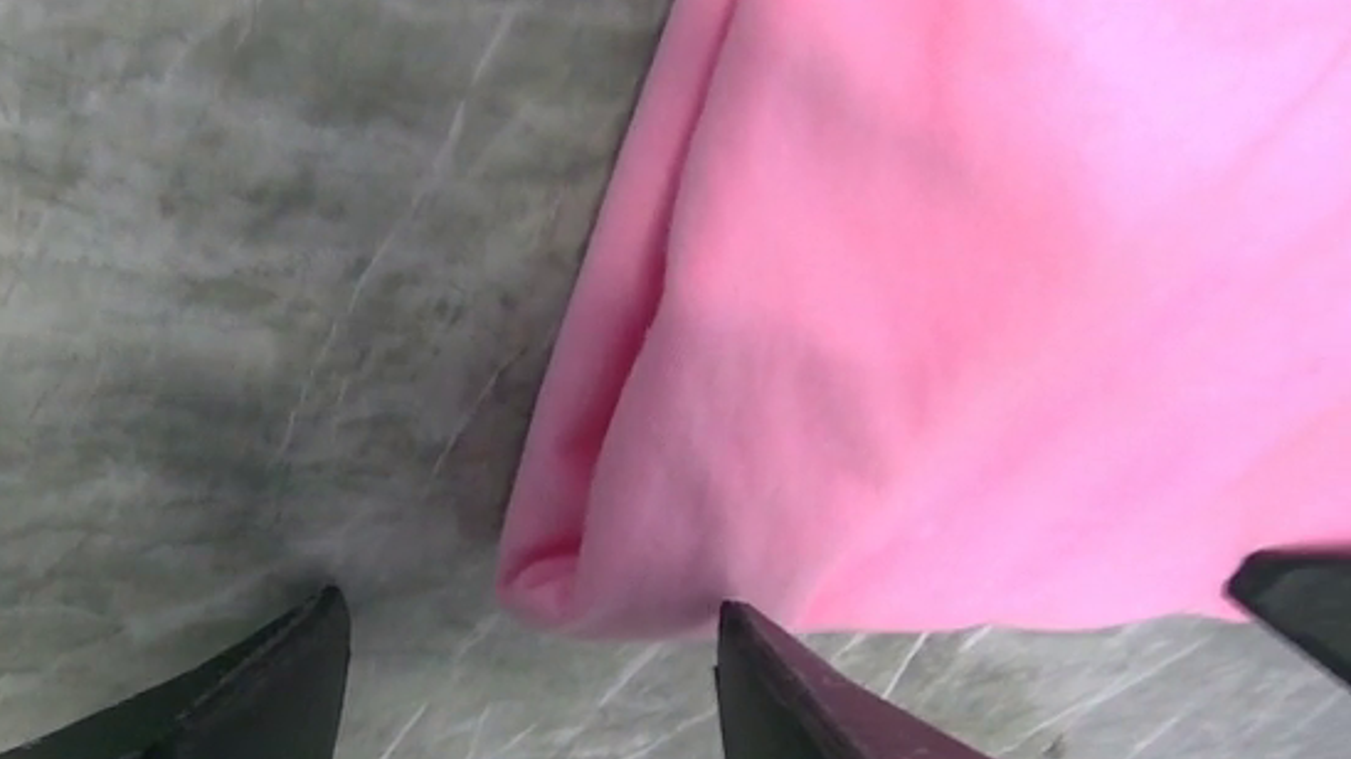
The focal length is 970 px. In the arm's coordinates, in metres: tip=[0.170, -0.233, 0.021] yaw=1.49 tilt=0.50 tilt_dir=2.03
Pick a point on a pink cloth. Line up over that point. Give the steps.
Pink cloth: pixel (960, 328)
Where the gripper would land: (522, 607)
Offset right in the image ≈ 0.071 m
Offset up in the image ≈ 0.036 m
Image right, in the arm's axes = (cos(yaw), sin(yaw)) = (cos(1.49), sin(1.49)) = (0.081, 0.997)
Image up, in the arm's axes = (-sin(yaw), cos(yaw)) = (-0.997, 0.081)
Move = offset right * image right + offset up * image up = 0.071 * (0.081, 0.997) + 0.036 * (-0.997, 0.081) = (-0.030, 0.074) m
New position = tip + move = (0.170, -0.233) + (-0.030, 0.074) = (0.140, -0.159) m
Length of the move = sqrt((-0.030)^2 + 0.074^2) = 0.080 m
Already lined up (within 0.02 m)? 0.080 >= 0.02, so no
